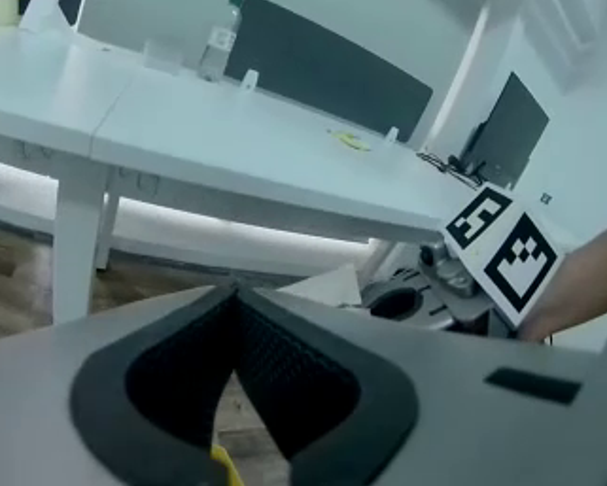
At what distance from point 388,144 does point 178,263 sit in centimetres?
91.1

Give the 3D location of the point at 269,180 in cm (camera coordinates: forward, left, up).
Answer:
(26.5, 3.1, 5.8)

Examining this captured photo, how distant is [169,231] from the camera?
1090 millimetres

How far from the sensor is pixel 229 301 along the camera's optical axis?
11.1 centimetres

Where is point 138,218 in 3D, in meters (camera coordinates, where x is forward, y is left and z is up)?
(1.042, 0.658, 0.071)

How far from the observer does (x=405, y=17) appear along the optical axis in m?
1.00

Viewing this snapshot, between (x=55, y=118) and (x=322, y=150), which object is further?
(x=322, y=150)

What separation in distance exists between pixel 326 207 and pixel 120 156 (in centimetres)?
21.4

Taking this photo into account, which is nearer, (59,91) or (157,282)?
(59,91)

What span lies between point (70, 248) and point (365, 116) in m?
0.94

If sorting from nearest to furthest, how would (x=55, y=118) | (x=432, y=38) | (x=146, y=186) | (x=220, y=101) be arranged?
(x=55, y=118)
(x=146, y=186)
(x=220, y=101)
(x=432, y=38)

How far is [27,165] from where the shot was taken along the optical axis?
0.18 metres

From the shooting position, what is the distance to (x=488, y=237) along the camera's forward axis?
7.91 inches

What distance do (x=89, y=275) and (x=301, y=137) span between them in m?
0.39

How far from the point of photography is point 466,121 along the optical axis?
132.1 cm

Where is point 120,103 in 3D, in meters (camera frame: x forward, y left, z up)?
(0.242, 0.199, 0.145)

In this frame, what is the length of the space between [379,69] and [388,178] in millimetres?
554

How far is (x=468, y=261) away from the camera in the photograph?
0.20 metres

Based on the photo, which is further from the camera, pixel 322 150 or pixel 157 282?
pixel 157 282

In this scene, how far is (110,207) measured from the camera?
2.443ft

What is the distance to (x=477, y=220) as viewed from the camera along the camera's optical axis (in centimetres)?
22.7

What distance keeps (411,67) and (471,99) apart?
0.38 meters

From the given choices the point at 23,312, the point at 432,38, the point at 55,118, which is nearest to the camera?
the point at 55,118
